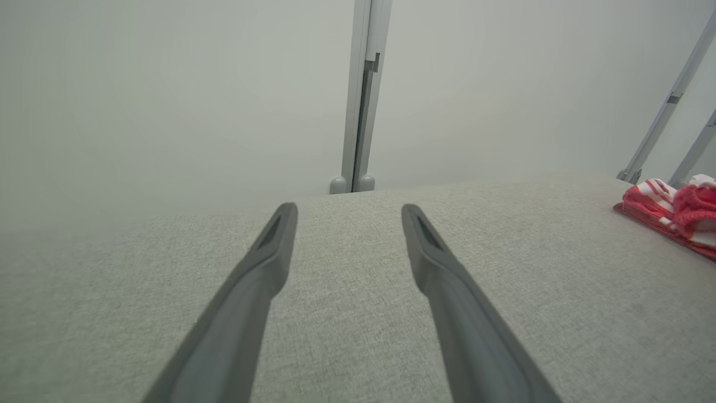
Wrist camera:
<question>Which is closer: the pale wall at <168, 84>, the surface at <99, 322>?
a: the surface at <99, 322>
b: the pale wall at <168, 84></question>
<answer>a</answer>
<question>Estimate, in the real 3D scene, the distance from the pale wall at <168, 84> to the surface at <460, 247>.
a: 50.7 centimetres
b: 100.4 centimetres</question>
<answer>a</answer>
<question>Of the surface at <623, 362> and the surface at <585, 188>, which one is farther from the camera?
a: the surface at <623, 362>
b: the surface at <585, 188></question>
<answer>b</answer>
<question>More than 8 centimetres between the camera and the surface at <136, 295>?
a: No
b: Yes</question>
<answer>b</answer>
